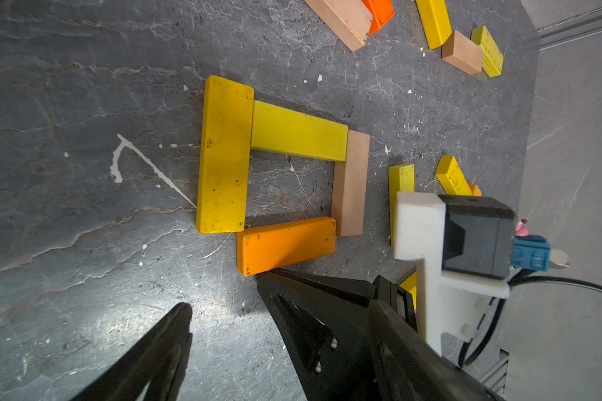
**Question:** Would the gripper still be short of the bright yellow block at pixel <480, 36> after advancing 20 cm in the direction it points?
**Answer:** yes

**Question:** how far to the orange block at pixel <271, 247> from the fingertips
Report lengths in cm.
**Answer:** 6.8 cm

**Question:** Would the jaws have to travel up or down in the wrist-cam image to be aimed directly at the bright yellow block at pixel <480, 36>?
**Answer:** up

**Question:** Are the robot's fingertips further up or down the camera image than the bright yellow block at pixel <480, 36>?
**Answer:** down

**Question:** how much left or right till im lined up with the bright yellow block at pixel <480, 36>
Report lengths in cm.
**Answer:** right 28.5 cm

